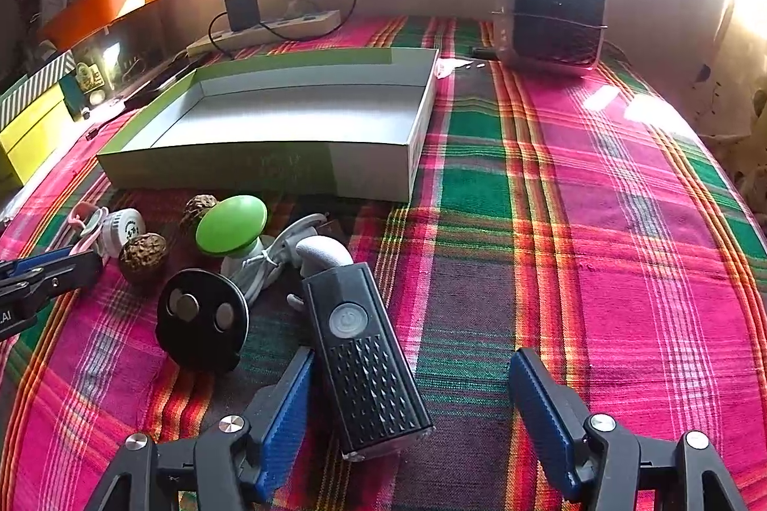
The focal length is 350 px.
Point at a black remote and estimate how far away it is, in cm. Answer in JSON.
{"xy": [379, 408], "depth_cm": 9.3}
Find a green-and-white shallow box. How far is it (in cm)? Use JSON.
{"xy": [331, 121], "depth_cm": 23.0}
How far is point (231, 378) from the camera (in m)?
0.119
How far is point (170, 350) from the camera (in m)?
0.115
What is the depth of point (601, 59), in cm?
38.2
